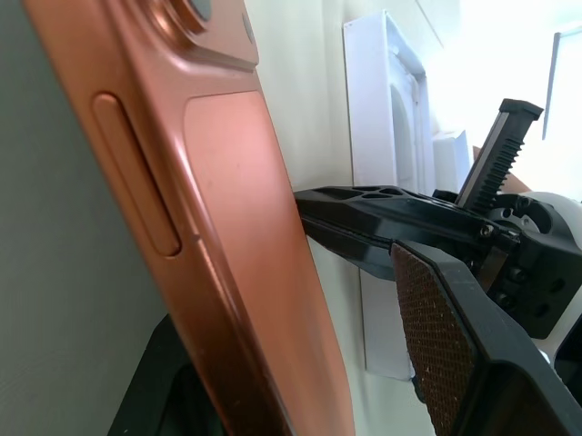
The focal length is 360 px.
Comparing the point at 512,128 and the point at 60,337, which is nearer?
the point at 60,337

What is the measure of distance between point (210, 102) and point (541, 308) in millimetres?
126

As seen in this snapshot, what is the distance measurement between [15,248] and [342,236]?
90mm

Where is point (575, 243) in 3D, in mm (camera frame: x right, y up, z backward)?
(97, -8, -121)

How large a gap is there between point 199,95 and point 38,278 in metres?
0.04

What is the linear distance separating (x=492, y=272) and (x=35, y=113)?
0.14 m

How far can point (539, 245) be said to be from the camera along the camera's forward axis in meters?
0.12

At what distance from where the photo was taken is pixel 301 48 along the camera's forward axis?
148 millimetres

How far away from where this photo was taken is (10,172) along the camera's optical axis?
6.1 cm

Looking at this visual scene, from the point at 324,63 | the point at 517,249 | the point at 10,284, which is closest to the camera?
the point at 10,284

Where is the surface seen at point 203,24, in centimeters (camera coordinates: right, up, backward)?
(-1.5, 3.4, -6.2)

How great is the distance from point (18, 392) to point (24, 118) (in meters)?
0.05

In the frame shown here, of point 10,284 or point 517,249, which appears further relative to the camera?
point 517,249

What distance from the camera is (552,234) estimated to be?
12.4 centimetres

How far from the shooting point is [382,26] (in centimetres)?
17.5

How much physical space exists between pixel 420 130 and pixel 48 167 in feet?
0.86

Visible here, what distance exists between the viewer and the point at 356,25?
180mm

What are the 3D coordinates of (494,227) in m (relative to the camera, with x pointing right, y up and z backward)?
(0.071, -0.003, -0.125)

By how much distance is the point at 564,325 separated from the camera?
118 millimetres

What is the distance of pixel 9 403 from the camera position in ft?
0.20

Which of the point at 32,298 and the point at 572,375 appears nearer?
the point at 32,298

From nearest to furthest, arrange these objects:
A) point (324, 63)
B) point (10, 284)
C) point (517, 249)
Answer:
point (10, 284)
point (517, 249)
point (324, 63)

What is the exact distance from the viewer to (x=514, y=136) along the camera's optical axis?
138 millimetres
